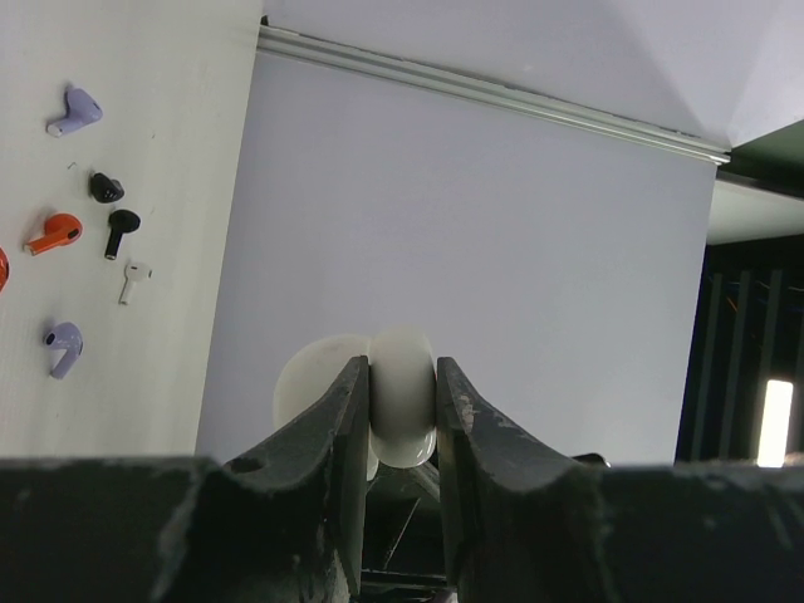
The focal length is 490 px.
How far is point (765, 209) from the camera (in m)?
1.71
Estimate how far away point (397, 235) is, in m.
0.86
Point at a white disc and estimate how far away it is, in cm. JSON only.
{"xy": [400, 354], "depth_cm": 14.2}
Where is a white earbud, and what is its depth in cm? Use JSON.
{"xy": [138, 270], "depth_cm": 34.9}
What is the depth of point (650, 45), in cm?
72.9
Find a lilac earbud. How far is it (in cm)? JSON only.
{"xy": [65, 338], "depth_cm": 24.9}
